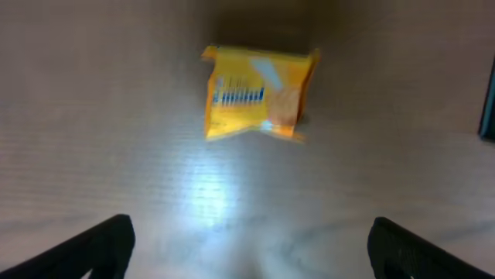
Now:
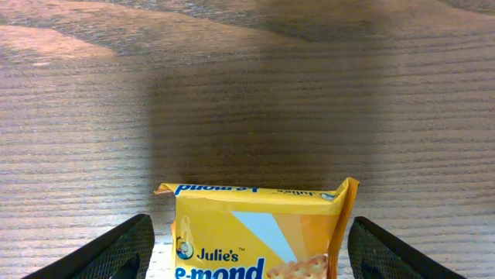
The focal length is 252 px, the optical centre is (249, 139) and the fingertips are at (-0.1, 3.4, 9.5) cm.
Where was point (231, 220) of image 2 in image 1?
[248, 64]
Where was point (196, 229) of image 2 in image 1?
[227, 68]
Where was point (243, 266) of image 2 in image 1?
[252, 90]
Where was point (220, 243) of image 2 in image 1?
[240, 77]
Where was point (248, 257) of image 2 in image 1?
[255, 86]
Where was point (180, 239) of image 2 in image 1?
[218, 74]
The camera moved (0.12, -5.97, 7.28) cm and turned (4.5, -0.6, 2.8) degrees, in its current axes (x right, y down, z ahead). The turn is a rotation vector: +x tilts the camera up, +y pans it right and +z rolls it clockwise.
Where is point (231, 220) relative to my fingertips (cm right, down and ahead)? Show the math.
In image 1: (248, 64)
Lens distortion: small
Without the rotation = (248, 64) rotated by (-4.5, 0.6, -2.8) degrees = (248, 85)
Parallax in y = 85 - 220 = -135 px
Pixels from centre = 85 - 139 = -54 px
Depth = (focal length * move down - pixels from centre * move ahead) / parallax = (252 * (-5.97) - (-54) * 7.28) / (-135) = (-1504.44 - (-393.12)) / (-135) = -1111.32 / (-135) = 8.2 cm
Right of the camera = (x - centre x) * depth / focal length = (231 - 249) * 8.2 / 252 = -0.6 cm
Down from the camera = (y - centre y) * depth / focal length = (220 - 139) * 8.2 / 252 = 2.6 cm
Offset = (right, down, depth) - fingertips = (-0.6, 2.6, 8.2) - (-0.1, 3.4, 9.5) = (-0.5, -0.8, -1.3) cm
Between the fingers? maybe
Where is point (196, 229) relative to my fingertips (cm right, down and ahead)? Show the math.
In image 1: (227, 68)
Lens distortion: small
Without the rotation = (227, 68) rotated by (-4.5, 0.6, -2.8) degrees = (227, 90)
Parallax in y = 90 - 229 = -139 px
Pixels from centre = 90 - 139 = -49 px
Depth = (focal length * move down - pixels from centre * move ahead) / parallax = (252 * (-5.97) - (-49) * 7.28) / (-139) = (-1504.44 - (-356.72)) / (-139) = -1147.72 / (-139) = 8.3 cm
Right of the camera = (x - centre x) * depth / focal length = (196 - 249) * 8.3 / 252 = -1.7 cm
Down from the camera = (y - centre y) * depth / focal length = (229 - 139) * 8.3 / 252 = 3.0 cm
Offset = (right, down, depth) - fingertips = (-1.7, 3.0, 8.3) - (-0.1, 3.4, 9.5) = (-1.6, -0.4, -1.2) cm
Between the fingers? yes
